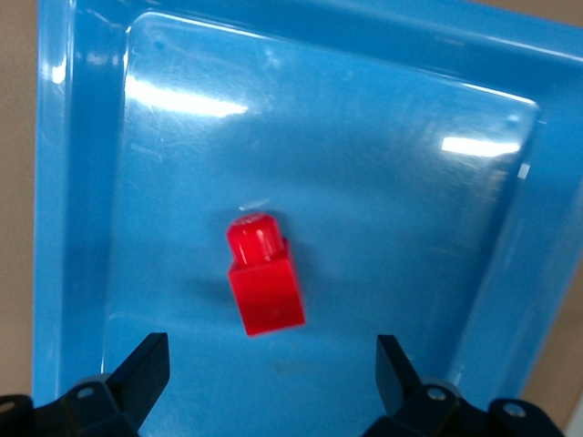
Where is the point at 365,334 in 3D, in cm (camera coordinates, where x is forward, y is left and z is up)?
(21.3, -4.3, -6.8)

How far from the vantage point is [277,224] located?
0.574 feet

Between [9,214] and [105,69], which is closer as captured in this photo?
[105,69]

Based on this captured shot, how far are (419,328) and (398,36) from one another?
0.16 meters

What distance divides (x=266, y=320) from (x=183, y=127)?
10.5cm

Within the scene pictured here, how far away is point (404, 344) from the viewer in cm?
21.5

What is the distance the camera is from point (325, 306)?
207 millimetres

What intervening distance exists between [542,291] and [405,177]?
0.304ft

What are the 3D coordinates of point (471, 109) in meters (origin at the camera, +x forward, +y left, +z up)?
(0.179, -0.090, 0.058)

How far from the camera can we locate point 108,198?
0.594 feet

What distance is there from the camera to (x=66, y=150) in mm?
153

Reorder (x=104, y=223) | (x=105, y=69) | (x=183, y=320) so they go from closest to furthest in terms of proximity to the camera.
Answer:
1. (x=105, y=69)
2. (x=104, y=223)
3. (x=183, y=320)

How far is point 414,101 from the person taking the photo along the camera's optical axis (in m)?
0.18

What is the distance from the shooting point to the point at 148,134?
0.18 metres

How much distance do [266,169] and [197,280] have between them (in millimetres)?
75

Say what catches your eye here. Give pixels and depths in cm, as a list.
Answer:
- red block (262, 284): 17.2 cm
- tray walls (78, 182): 16.3 cm

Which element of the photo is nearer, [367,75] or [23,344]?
[367,75]

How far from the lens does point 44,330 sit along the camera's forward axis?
0.17 m
